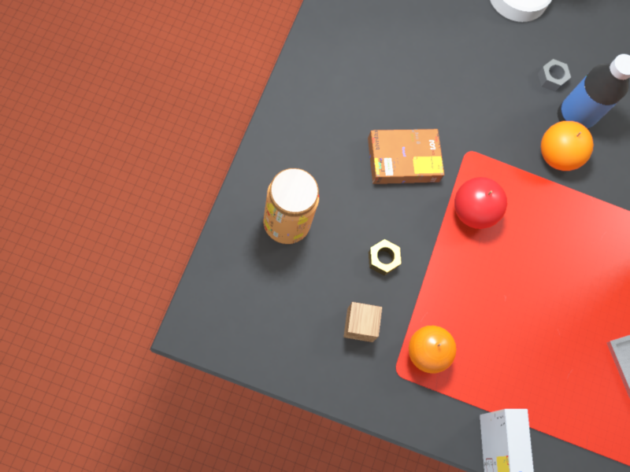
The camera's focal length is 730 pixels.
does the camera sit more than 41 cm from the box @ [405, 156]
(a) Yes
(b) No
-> (a)
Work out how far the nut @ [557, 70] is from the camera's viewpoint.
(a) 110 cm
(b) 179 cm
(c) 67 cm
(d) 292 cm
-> (a)
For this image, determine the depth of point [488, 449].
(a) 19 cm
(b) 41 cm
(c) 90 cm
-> (c)
